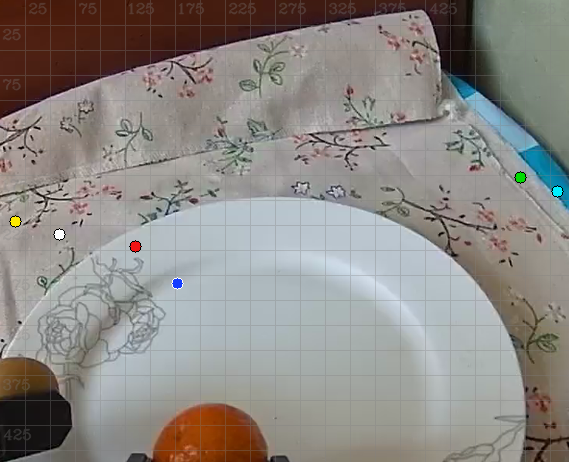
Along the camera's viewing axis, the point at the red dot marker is 26.2 centimetres out.
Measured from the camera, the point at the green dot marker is 29.9 centimetres away.
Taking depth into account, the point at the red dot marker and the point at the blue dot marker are 2.9 centimetres apart.
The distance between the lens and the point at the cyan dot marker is 28.8 centimetres.
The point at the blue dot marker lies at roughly 25.3 centimetres from the camera.
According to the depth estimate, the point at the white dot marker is 29.4 centimetres from the camera.
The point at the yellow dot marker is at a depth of 31.0 centimetres.
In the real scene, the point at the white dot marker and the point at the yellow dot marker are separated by 3.9 centimetres, point to point.
